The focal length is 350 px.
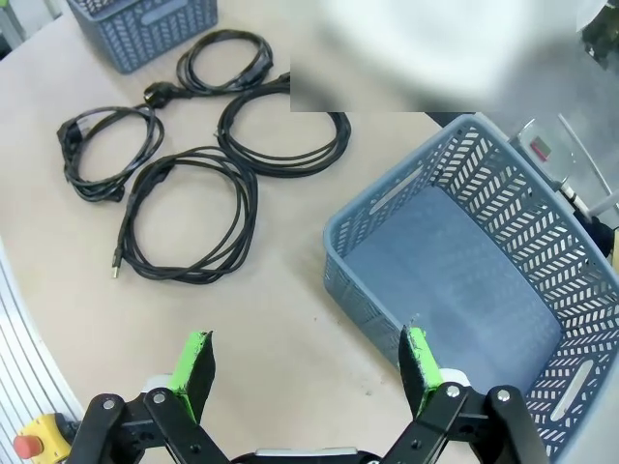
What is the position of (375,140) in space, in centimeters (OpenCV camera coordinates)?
(8.9, -13.6, 45.4)

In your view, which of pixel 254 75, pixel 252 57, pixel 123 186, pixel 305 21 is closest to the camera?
pixel 123 186

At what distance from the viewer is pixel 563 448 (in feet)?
0.696

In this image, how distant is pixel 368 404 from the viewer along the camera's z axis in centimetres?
33.8

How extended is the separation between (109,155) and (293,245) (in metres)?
0.289

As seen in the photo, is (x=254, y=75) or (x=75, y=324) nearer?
(x=75, y=324)

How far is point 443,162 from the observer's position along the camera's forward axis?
0.393 m

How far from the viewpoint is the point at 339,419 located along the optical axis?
33.1cm

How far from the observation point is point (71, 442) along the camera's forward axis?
38.2 cm

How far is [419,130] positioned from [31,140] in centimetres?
61.4

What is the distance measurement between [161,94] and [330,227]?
13.50 inches

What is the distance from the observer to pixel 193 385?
106 mm

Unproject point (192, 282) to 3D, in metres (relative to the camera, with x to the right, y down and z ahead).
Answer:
(-0.127, 0.046, 0.364)

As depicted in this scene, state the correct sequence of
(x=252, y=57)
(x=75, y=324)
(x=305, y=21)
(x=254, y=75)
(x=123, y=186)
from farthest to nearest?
1. (x=305, y=21)
2. (x=252, y=57)
3. (x=254, y=75)
4. (x=123, y=186)
5. (x=75, y=324)

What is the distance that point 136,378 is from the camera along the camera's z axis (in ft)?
1.074

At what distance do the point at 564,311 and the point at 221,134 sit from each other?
0.500 meters

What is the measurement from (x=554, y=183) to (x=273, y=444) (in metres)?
1.285

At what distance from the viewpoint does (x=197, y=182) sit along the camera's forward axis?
0.414 m

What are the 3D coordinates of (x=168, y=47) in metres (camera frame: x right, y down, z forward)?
(-0.237, -0.325, 0.492)

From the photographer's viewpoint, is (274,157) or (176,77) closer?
(274,157)

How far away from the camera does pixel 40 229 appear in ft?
1.233

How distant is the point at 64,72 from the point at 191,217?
0.432m
